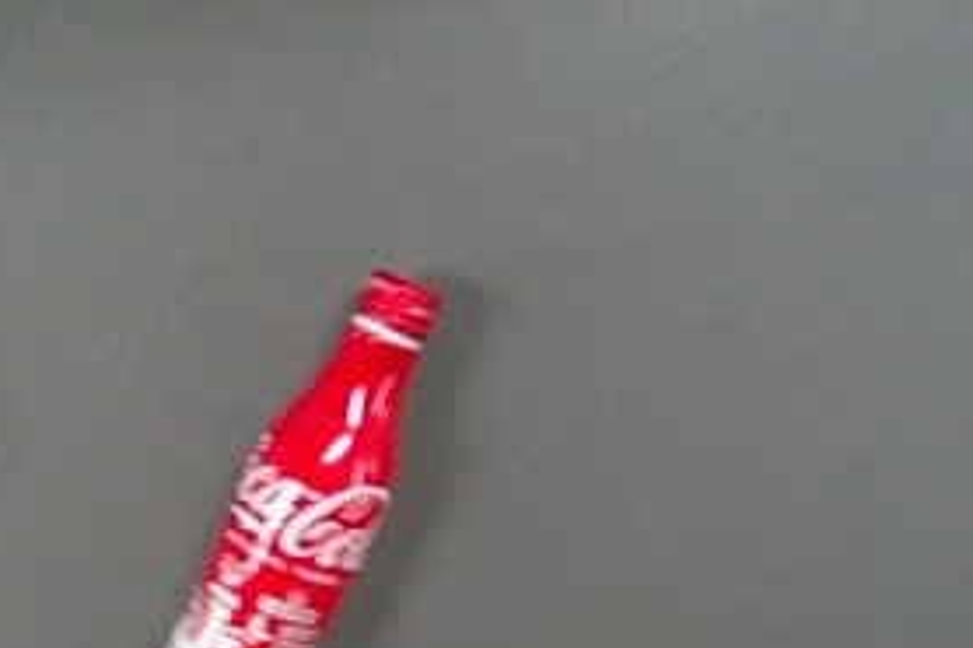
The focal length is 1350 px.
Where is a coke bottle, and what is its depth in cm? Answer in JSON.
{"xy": [306, 509], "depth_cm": 46.9}
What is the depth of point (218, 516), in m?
0.52
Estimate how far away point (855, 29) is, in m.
0.49
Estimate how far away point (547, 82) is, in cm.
49.7
